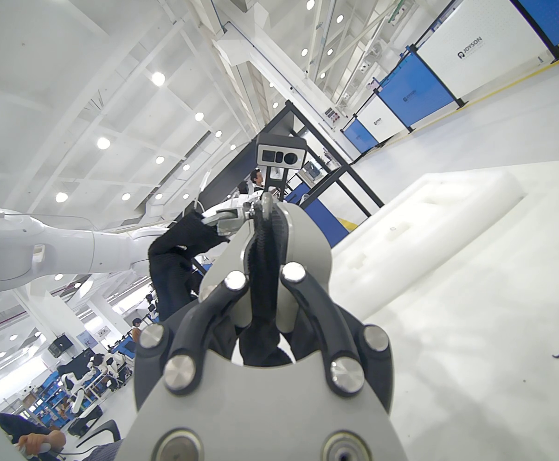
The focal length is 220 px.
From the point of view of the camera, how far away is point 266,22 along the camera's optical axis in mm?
3799

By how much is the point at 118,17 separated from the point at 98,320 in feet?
21.35

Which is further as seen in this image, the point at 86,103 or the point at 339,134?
the point at 339,134

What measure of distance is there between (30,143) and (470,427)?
4.73 meters

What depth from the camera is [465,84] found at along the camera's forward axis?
8.992 ft

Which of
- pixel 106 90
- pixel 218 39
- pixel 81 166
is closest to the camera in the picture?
pixel 106 90

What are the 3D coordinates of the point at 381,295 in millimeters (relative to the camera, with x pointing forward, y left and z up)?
(327, -144, -94)

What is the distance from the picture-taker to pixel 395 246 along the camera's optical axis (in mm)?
354

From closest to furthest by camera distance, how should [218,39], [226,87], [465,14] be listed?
[465,14] < [218,39] < [226,87]

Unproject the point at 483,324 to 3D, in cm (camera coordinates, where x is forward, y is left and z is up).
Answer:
(21.3, -19.6, -9.1)

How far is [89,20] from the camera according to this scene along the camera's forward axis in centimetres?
220.4

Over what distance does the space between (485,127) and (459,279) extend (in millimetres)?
2724

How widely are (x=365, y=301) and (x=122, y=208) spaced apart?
7101mm

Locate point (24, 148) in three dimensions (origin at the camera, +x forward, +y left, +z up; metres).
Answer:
(2.738, 3.629, 1.157)

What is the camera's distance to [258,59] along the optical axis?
12.052ft

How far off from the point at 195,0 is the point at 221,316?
4.41 metres

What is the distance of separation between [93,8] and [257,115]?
14.394 feet

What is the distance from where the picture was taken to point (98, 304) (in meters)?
5.53

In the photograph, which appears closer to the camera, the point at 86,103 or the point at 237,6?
the point at 86,103

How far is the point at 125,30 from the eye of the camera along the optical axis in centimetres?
259.6

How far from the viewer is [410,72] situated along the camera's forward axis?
3.27 m

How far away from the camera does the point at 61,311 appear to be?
4325 millimetres

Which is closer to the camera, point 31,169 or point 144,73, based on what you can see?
point 31,169
